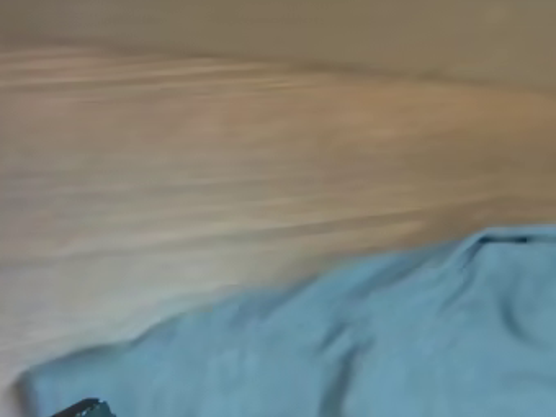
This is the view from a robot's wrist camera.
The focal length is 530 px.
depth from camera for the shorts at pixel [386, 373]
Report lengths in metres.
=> 0.357
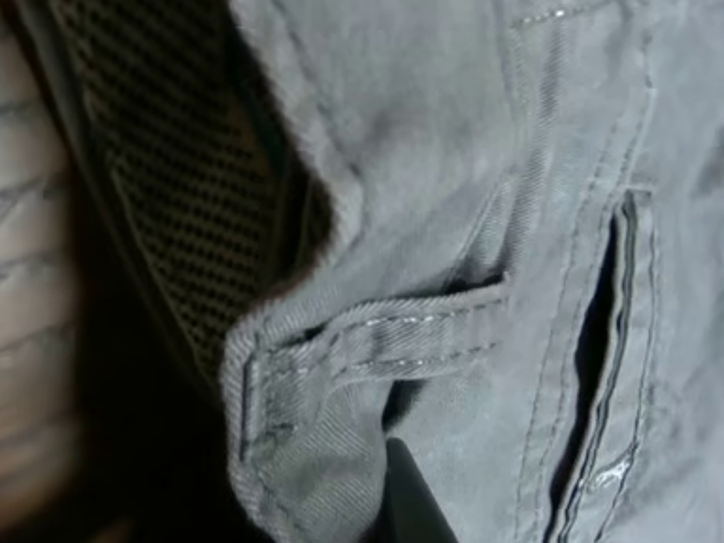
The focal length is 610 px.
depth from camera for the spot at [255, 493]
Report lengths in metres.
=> 0.073
